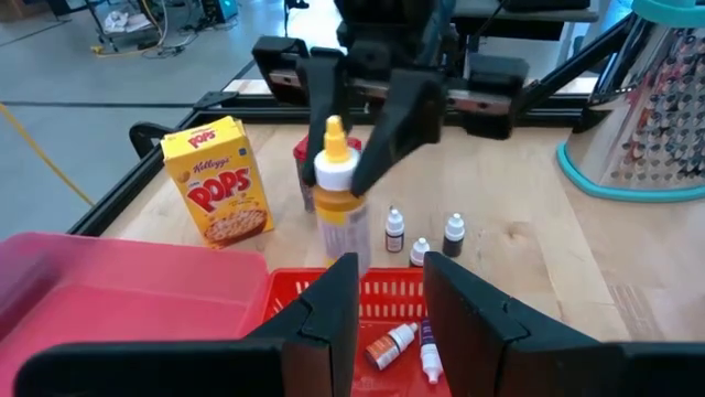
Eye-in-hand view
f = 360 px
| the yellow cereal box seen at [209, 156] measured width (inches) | 2.8 |
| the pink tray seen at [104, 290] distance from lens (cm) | 34.7 |
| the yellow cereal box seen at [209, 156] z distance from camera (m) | 0.313 |
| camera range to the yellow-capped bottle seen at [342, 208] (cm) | 21.0 |
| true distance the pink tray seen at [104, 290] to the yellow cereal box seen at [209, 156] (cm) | 17.7 |
